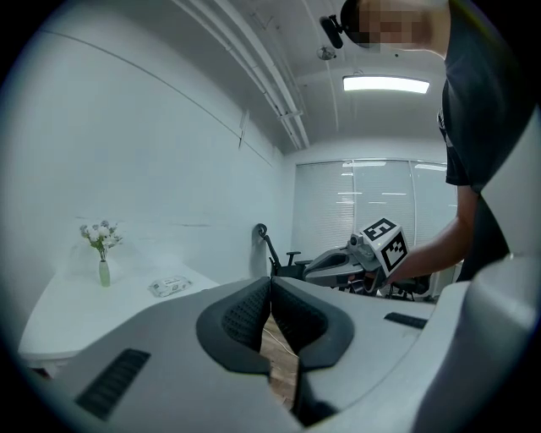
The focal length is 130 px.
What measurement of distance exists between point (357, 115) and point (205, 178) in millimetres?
3514

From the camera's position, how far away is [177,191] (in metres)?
0.94

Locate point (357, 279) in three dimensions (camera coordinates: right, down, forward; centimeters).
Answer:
(15.5, 11.5, 19.1)

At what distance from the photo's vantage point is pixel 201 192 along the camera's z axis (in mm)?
1161

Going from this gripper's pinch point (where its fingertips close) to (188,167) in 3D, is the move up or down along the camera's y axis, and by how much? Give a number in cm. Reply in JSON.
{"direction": "up", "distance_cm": 49.5}

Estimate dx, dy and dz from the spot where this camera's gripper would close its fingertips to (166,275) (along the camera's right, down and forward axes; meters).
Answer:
(-0.733, 0.356, 0.571)

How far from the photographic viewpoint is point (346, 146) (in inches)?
92.81

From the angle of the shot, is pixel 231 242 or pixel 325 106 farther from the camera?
pixel 325 106

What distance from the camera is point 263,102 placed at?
207.0cm

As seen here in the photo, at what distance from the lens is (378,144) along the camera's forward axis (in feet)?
6.84

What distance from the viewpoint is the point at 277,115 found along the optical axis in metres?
1.78

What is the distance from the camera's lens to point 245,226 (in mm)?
1792

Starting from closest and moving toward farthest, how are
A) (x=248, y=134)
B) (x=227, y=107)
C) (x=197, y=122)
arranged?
(x=197, y=122) < (x=227, y=107) < (x=248, y=134)

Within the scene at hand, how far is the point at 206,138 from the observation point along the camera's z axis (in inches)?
45.02

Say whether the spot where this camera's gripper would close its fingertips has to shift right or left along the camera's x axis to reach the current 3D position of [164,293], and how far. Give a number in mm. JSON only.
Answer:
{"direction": "left", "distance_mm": 550}

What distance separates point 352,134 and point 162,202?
137.47 inches

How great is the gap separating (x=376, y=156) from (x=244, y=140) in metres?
2.62

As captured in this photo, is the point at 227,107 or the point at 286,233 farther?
the point at 286,233

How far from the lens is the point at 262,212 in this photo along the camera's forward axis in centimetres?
217.5

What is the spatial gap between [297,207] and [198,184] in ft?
6.61

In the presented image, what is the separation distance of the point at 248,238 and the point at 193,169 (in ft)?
3.89

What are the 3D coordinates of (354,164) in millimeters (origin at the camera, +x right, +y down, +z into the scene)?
(1713, -1066, 2281)

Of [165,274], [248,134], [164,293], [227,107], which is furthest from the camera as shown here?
[248,134]

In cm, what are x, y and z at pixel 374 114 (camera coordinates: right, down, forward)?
(246.2, -242.7, 206.9)

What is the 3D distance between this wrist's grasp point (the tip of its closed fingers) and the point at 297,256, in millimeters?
2658

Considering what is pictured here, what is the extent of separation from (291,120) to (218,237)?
88.50 inches

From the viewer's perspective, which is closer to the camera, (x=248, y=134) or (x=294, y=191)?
(x=248, y=134)
